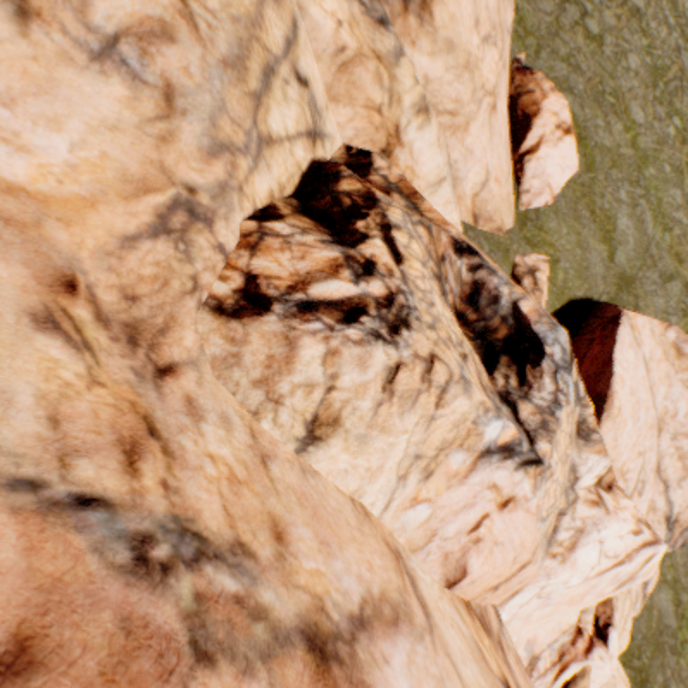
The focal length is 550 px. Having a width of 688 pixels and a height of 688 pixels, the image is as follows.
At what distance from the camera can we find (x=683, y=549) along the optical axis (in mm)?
16420

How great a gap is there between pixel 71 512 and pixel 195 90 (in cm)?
425

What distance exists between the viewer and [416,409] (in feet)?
16.5

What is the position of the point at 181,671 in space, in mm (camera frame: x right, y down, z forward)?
(-698, 1405, 2252)

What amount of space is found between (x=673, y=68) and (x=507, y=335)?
18.5 meters

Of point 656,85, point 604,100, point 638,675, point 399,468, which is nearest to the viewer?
point 399,468

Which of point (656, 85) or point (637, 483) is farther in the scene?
point (656, 85)

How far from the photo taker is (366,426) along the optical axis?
15.9 ft

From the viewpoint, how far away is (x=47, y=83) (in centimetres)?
448

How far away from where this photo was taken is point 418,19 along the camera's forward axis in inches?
425

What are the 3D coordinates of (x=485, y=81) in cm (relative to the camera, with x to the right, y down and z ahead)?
(291, -547, 1212)

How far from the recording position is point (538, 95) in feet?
48.5

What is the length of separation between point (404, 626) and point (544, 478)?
286 centimetres

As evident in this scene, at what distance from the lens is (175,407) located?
3730 millimetres

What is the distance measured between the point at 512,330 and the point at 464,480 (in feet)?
8.08

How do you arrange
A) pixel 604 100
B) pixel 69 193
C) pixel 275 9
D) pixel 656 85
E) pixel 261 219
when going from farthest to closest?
pixel 656 85 > pixel 604 100 > pixel 275 9 > pixel 261 219 > pixel 69 193

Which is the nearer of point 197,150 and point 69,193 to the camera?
point 69,193

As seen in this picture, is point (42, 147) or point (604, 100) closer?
point (42, 147)

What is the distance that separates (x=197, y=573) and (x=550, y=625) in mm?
9432

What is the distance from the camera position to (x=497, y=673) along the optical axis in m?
5.30

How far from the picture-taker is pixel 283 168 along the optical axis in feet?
21.7

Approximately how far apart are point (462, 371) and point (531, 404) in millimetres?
1729

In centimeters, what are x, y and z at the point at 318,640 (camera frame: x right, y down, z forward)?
(-16, 169, 306)
